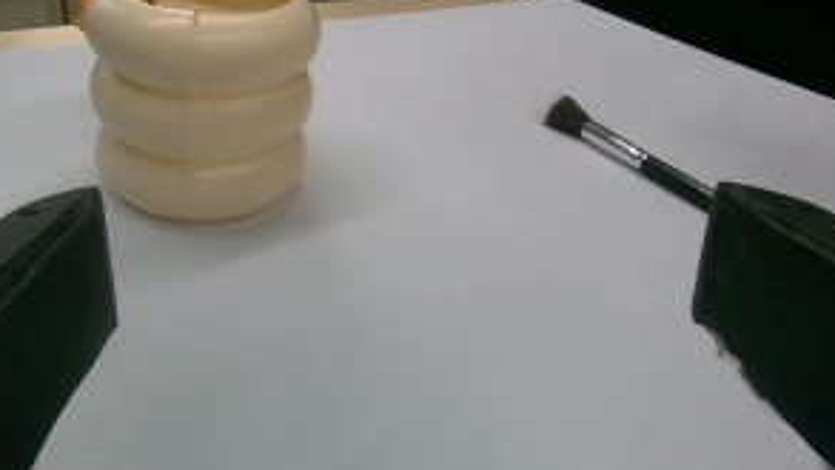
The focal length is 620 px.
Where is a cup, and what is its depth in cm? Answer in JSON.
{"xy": [203, 89], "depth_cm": 24.7}
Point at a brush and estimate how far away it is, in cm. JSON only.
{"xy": [628, 152], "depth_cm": 38.6}
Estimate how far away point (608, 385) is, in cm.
23.4
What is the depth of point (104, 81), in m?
0.265
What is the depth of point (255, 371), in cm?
22.1
